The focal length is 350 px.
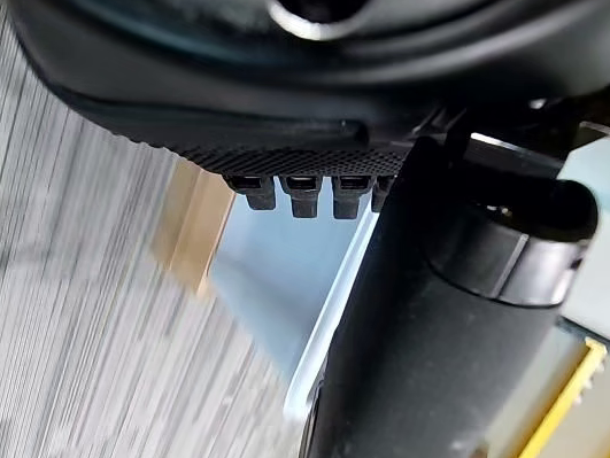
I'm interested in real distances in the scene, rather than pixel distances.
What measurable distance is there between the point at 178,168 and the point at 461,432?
68.3 cm

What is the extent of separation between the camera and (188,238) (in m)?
0.650

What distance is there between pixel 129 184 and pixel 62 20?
2.114ft

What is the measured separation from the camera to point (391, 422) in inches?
2.69

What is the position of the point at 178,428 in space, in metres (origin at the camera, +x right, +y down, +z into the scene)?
(-0.362, 0.582, 1.030)

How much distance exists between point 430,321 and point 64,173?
0.629 meters

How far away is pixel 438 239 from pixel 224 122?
41 millimetres

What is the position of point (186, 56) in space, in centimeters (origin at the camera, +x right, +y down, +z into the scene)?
(-1.6, -2.4, 5.1)

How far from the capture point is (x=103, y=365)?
29.79 inches

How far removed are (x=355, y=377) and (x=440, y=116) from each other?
51 millimetres

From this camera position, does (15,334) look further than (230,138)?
Yes

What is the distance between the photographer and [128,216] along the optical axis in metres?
0.655

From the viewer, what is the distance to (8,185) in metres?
0.511

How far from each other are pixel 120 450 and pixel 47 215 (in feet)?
2.169

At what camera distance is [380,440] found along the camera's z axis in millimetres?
71

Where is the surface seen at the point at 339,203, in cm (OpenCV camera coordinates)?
(1.6, -1.1, 16.0)

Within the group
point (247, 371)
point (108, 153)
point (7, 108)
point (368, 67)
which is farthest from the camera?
point (247, 371)

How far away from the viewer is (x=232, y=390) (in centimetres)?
117.2

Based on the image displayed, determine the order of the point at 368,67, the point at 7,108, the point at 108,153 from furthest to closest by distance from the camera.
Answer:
the point at 108,153
the point at 7,108
the point at 368,67

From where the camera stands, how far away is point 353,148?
0.067 meters

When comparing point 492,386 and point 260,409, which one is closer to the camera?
point 492,386

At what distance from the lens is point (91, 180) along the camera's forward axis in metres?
0.587

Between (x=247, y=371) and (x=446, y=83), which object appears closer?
(x=446, y=83)
